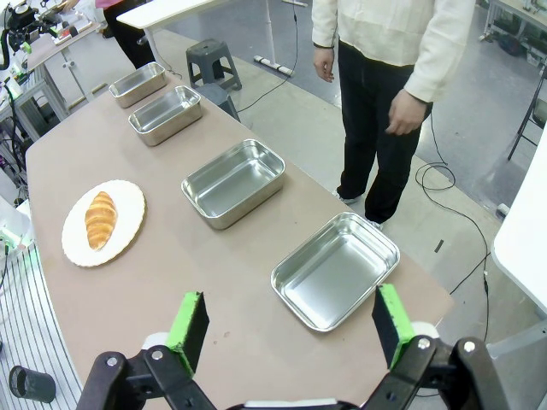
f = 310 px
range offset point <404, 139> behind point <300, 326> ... 54.6 cm
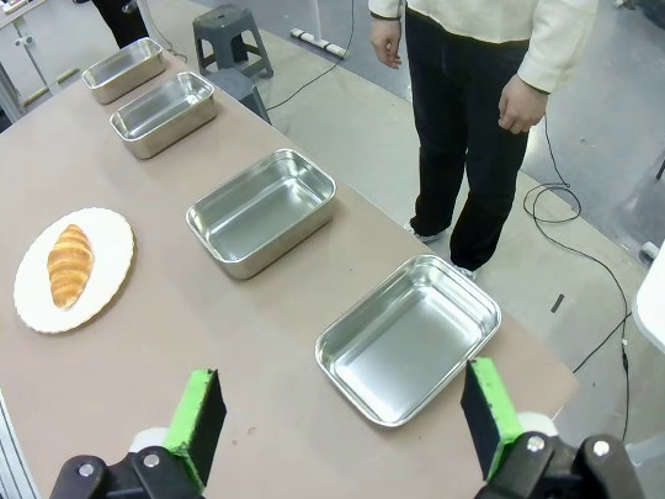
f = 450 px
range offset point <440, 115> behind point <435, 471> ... 70.6 cm
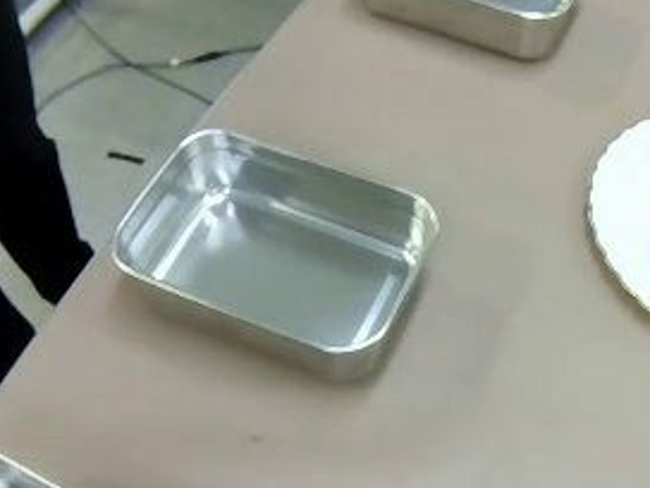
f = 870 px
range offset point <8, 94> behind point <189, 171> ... 52.5 cm
